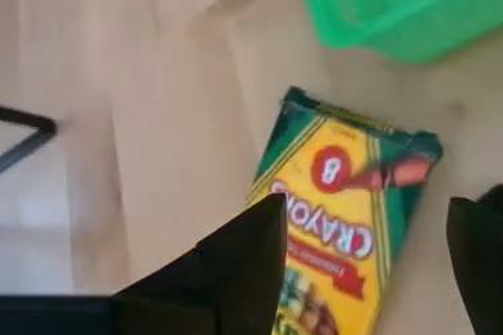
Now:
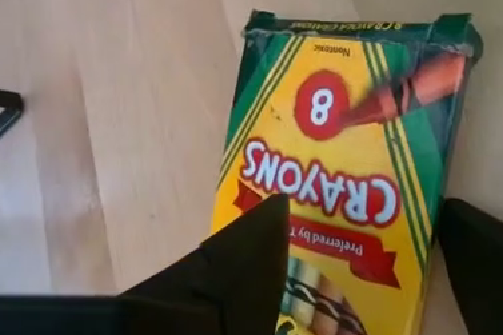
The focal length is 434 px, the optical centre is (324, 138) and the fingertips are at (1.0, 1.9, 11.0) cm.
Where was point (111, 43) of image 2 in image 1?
[142, 88]
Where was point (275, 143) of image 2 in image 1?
[294, 187]
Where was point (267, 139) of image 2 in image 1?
[288, 182]
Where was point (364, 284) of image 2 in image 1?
[340, 295]
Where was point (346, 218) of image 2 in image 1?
[335, 249]
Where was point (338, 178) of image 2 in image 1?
[334, 220]
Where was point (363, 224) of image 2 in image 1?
[346, 255]
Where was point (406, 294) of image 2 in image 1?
[367, 306]
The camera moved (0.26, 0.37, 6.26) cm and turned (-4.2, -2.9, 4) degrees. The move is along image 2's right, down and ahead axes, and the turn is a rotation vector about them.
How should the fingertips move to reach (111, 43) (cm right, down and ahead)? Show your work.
In image 1: (142, 88)
Lens distortion: small
Corrected for the turn = (142, 88) rotated by (4.2, 2.9, -4) degrees = (162, 69)
Shift in x = 162 - 111 = 51 px
Pixels from centre = 162 - 324 = -162 px
Depth = (focal length · move right - pixels from centre · move ahead) / shift = (434 · 0.26 - (-162) · 6.26) / 51 = (112.84 - (-1014.12)) / 51 = 1126.96 / 51 = 22.1 cm
Right of the camera = (x - centre x) · depth / focal length = (111 - 324) · 22.1 / 434 = -10.8 cm
Down from the camera = (y - centre y) · depth / focal length = (43 - 138) · 22.1 / 434 = -4.8 cm
Offset = (right, down, depth) - fingertips = (-10.8, -4.8, 22.1) - (1.0, 1.9, 11.0) = (-11.8, -6.7, 11.1) cm
If I closed now, would that point be between the fingertips? no
